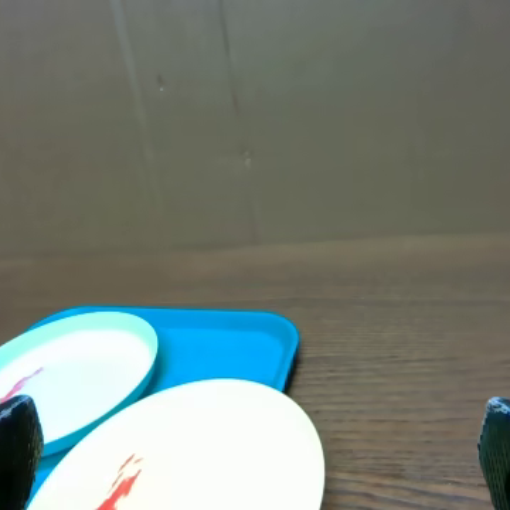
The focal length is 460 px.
Horizontal move in the image needed to bring the blue-rimmed plate near (65, 371) to the turquoise tray near (235, 340): right.
Gripper direction (vertical, image) to get closer to the cream plate near (221, 439): down.
To reach the blue-rimmed plate near (65, 371), the cream plate near (221, 439) would have to move horizontally in the image, toward the left.
the on-screen vertical direction for getting the turquoise tray near (235, 340) to the cream plate near (221, 439) is down
